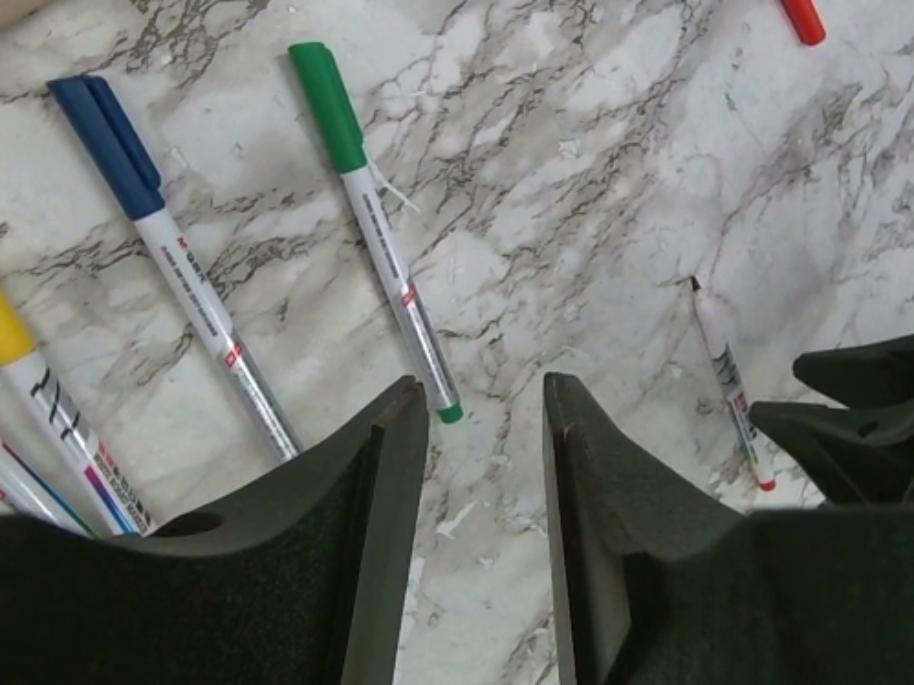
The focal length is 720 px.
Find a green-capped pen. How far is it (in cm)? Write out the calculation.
Pixel: (374, 228)
Endpoints: (306, 42), (450, 422)
Span in pixels = sqrt((450 - 306)^2 + (422 - 42)^2) = 406 px
True span: about 14.2 cm
Distance = focal length * true span / span in pixels = 720 * 14.2 / 406 = 25.2 cm
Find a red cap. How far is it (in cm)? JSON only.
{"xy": [799, 6], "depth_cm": 34.9}
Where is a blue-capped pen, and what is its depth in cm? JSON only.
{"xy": [173, 264], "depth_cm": 20.9}
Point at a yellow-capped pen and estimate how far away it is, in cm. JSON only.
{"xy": [8, 347], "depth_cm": 18.8}
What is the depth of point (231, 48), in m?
0.22
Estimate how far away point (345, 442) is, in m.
0.10
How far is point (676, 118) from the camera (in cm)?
32.5
